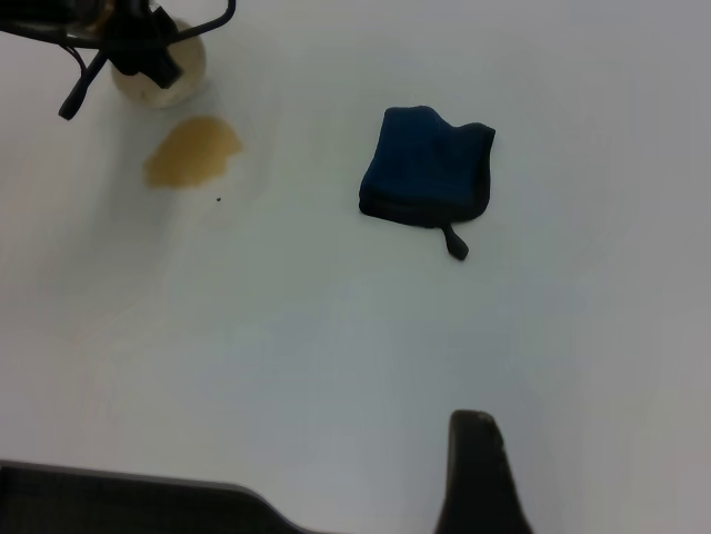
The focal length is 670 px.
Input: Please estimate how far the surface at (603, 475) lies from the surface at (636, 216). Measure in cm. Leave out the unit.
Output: 22.7
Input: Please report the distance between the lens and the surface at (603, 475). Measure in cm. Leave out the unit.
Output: 46.2
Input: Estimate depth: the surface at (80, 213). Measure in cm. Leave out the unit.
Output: 58.3
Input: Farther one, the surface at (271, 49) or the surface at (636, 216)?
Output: surface at (271, 49)
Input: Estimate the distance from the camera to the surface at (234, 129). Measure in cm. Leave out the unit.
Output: 63.2
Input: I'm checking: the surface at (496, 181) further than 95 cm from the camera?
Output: No
